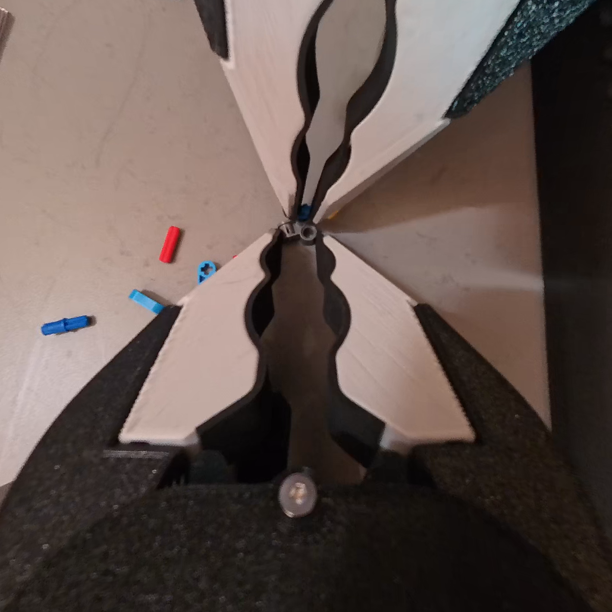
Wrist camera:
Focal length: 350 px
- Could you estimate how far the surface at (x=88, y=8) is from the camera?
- 16.1 cm
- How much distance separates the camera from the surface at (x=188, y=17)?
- 16.4 cm
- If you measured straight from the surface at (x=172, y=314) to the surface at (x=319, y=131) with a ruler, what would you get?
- 11.9 cm
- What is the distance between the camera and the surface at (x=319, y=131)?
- 16.2 cm
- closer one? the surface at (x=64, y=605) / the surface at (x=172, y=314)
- the surface at (x=64, y=605)
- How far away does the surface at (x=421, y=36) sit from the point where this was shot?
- 7.1 cm
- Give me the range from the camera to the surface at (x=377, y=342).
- 8.5 cm
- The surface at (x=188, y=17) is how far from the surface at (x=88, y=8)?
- 5.0 cm
